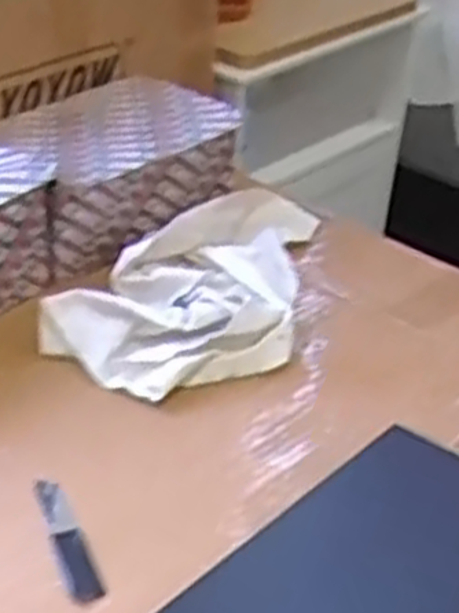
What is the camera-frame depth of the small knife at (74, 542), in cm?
67.5
